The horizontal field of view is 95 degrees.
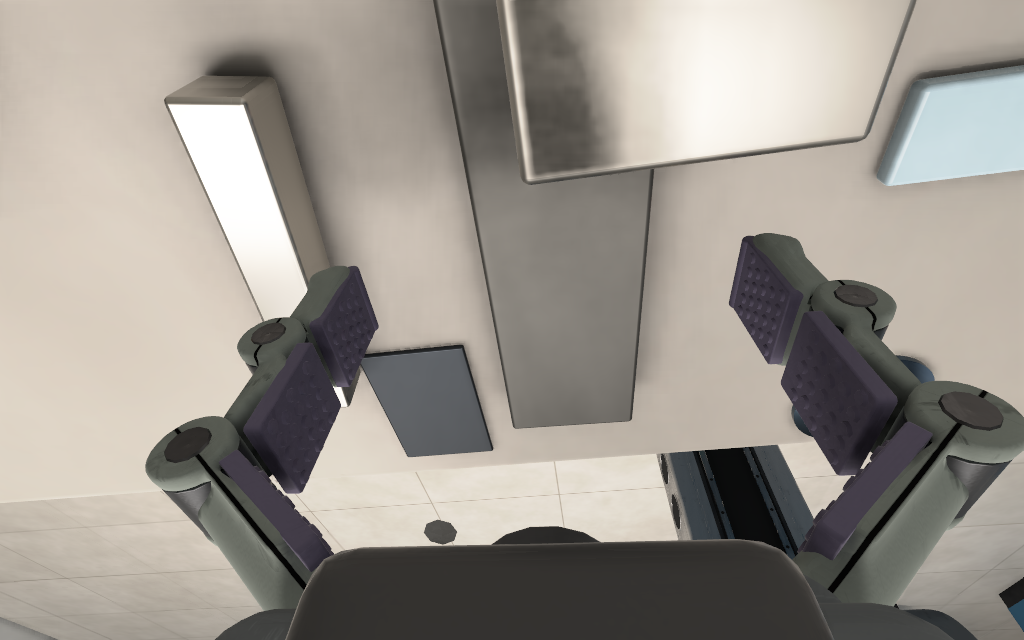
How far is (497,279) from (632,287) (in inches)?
2.02

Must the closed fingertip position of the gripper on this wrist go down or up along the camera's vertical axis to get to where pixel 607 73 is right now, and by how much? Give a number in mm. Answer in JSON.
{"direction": "up", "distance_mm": 30}

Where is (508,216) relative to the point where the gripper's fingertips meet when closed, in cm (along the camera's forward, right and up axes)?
(2.1, -1.1, 2.4)

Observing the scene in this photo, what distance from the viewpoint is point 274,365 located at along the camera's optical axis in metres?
0.10

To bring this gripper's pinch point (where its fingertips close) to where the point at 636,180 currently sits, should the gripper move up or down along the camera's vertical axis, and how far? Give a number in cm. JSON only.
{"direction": "up", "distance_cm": 3.3}

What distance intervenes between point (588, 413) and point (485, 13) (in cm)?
17.1

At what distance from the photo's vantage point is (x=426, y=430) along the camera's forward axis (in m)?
0.27

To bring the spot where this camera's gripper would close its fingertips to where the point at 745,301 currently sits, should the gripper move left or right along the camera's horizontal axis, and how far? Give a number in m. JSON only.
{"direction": "right", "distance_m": 0.054}

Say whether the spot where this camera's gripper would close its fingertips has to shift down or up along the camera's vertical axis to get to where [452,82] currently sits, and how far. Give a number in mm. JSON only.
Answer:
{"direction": "up", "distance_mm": 55}

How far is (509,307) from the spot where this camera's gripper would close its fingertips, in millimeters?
49

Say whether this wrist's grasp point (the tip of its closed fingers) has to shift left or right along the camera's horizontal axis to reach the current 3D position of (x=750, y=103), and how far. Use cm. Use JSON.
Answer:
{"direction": "right", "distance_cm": 3.1}

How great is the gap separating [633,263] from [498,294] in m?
0.05

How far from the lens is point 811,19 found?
7.3 centimetres

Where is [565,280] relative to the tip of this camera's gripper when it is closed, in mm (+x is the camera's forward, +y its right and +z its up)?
(38, 10, 4)

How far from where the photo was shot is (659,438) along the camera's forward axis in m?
0.28

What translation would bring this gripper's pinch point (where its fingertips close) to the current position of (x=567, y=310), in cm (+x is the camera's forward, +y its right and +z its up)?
(4.8, 1.2, -0.7)

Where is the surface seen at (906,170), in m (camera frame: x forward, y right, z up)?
(0.163, 0.136, 0.052)

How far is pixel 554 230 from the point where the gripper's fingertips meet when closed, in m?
0.03

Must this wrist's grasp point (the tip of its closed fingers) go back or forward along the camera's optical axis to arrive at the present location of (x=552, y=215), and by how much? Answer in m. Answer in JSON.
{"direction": "forward", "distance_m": 0.020}

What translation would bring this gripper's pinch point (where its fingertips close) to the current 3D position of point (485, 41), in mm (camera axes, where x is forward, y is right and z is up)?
(-14, -17, 63)
